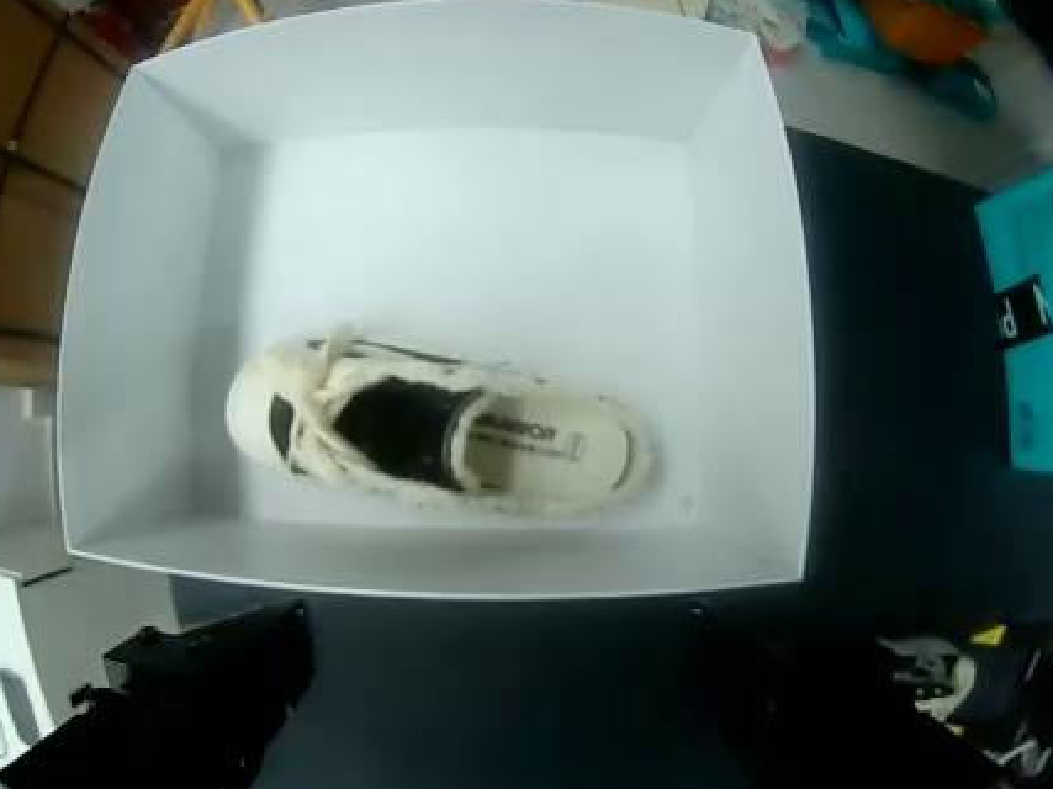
(1) Would pushing the shoe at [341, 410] to the right, as seen from the camera, move it toward the insole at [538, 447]?
Solution: yes
(2) If the shoe had been mistakenly moved to exactly where the insole is, which way would it need to go back in the image, left or right?
Solution: left
